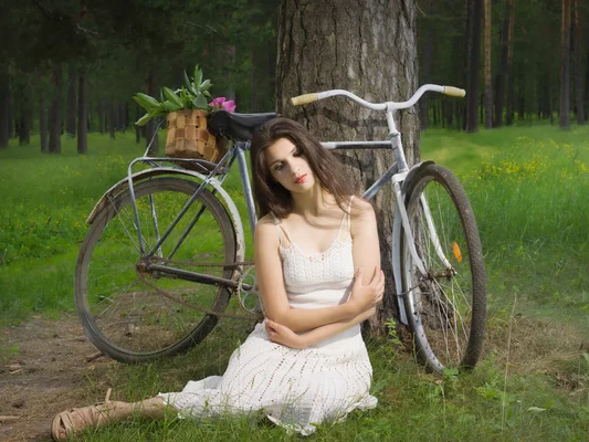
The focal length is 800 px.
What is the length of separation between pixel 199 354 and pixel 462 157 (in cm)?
1145

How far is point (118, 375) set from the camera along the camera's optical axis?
397 cm

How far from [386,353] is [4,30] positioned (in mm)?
15723

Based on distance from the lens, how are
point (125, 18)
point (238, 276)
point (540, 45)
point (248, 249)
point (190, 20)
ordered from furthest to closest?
point (540, 45) → point (190, 20) → point (125, 18) → point (248, 249) → point (238, 276)

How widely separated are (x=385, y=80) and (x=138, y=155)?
61.7 feet

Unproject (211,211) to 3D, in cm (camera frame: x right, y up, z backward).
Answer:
(-43, 5, -413)

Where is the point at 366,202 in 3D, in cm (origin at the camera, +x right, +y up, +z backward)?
(30, 8, -328)

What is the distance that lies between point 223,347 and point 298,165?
145 centimetres

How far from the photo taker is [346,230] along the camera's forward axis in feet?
10.6

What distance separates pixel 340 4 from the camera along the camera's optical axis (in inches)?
158

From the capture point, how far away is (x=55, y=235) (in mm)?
9833

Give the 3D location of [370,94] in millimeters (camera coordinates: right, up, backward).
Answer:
(389, 646, -4068)

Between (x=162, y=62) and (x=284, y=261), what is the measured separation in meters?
18.3

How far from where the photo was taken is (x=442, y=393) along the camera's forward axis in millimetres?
3293

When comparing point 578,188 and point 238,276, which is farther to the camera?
point 578,188

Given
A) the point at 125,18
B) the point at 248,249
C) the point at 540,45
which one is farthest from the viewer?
the point at 540,45

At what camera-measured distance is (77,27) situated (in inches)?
526

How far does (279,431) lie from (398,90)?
1950 millimetres

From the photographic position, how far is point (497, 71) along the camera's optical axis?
112 ft

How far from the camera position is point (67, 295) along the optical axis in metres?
6.49

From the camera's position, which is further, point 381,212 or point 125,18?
point 125,18

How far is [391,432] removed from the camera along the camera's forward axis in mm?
2982

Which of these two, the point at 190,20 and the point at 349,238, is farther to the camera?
the point at 190,20
